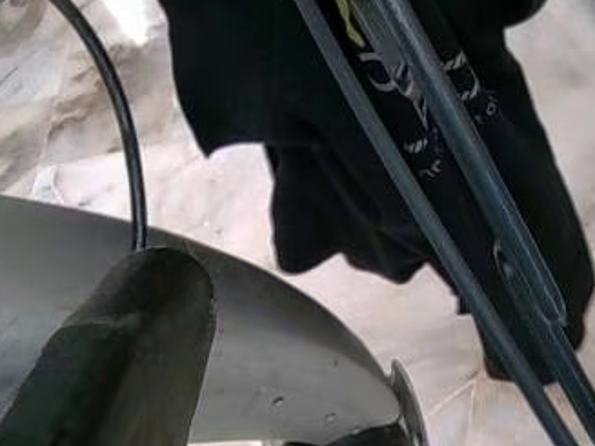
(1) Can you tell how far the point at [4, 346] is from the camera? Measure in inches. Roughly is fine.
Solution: around 10 inches
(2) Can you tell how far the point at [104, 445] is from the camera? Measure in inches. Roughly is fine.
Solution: around 3 inches
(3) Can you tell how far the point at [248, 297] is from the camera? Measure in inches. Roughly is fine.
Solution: around 13 inches
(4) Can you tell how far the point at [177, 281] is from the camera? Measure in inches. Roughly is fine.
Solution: around 4 inches
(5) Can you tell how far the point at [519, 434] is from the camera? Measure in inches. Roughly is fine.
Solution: around 30 inches
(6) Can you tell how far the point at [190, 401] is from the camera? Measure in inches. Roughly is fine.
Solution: around 4 inches
